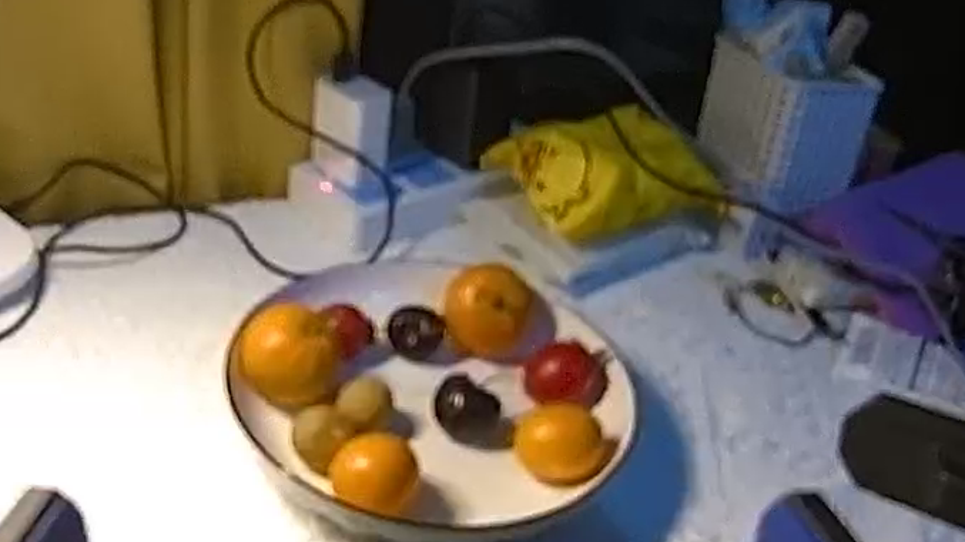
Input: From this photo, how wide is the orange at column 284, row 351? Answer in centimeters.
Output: 4.6cm
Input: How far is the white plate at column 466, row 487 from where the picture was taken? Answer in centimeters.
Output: 35.0cm
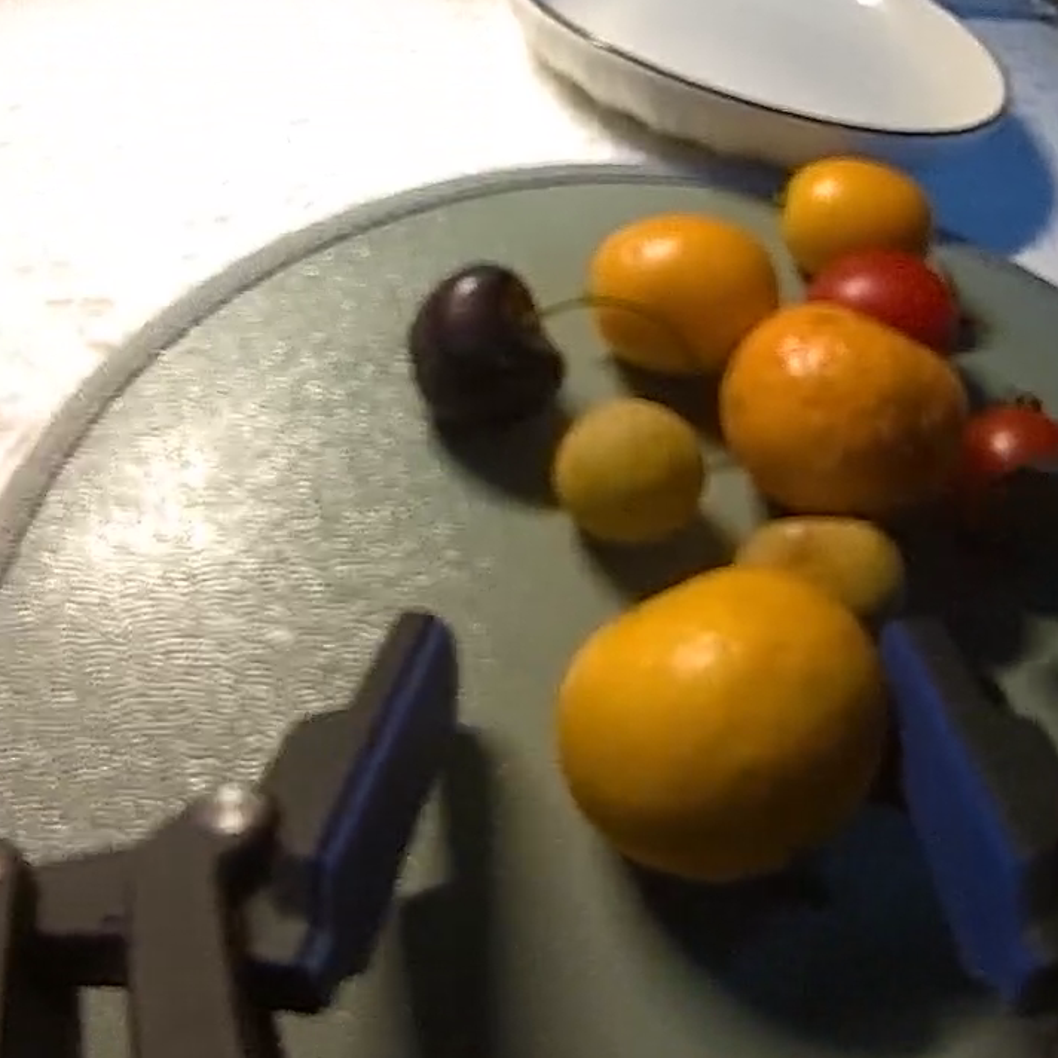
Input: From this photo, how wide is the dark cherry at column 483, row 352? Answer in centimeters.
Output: 2.5cm
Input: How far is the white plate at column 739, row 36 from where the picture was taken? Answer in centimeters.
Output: 31.5cm
